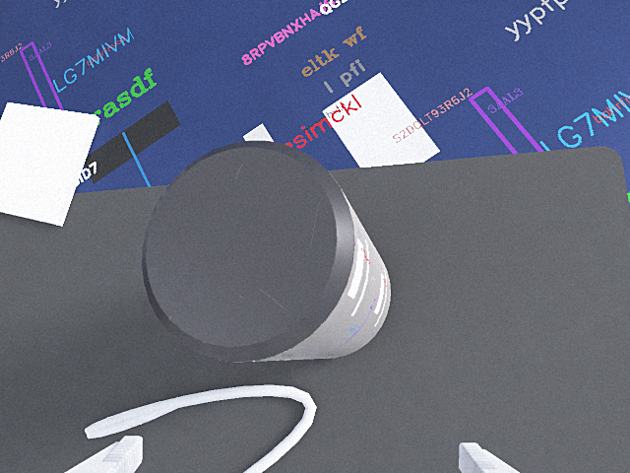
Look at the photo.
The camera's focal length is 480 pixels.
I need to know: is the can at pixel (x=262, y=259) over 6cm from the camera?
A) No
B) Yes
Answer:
B
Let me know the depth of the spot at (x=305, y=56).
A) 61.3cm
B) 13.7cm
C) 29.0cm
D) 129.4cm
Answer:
C
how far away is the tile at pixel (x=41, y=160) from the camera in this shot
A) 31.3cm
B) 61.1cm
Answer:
A
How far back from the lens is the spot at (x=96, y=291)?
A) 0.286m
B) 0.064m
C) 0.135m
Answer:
A
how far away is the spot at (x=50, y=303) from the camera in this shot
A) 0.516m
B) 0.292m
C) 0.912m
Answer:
B
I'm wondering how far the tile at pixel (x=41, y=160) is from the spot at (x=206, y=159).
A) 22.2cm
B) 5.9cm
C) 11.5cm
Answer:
A
